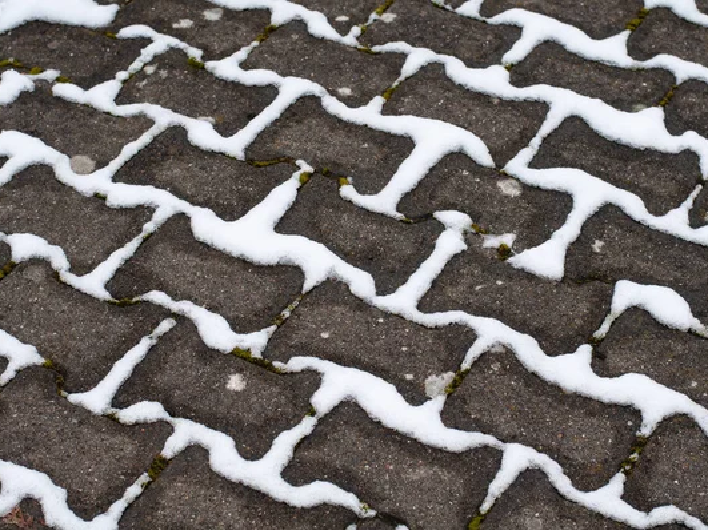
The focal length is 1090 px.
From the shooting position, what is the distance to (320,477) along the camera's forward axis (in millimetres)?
2243

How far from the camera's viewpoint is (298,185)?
2856 millimetres

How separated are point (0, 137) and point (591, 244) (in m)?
1.63

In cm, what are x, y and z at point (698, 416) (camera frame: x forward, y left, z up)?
(232, -73, -32)

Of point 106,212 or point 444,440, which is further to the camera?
point 106,212

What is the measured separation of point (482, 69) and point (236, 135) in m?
0.74

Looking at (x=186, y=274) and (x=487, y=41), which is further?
(x=487, y=41)

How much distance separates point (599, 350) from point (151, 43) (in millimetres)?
1692

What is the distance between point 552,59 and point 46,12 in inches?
62.3

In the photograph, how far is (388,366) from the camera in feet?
7.99

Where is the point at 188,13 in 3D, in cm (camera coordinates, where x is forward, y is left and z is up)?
(344, 52, 79)

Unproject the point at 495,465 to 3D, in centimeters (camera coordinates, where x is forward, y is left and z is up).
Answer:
(225, -29, -41)

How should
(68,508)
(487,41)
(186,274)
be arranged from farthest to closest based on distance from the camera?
(487,41) > (186,274) > (68,508)

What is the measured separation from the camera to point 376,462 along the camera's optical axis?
7.43ft

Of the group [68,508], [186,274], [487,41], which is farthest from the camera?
[487,41]

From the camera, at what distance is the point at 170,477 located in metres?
2.25

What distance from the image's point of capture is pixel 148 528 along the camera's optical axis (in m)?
2.17

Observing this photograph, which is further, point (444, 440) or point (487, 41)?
point (487, 41)

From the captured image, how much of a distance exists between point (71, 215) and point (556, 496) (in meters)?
1.42

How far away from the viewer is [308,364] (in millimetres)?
2440

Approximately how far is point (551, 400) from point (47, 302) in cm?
120

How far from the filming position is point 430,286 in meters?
2.60

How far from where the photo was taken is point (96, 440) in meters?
2.32
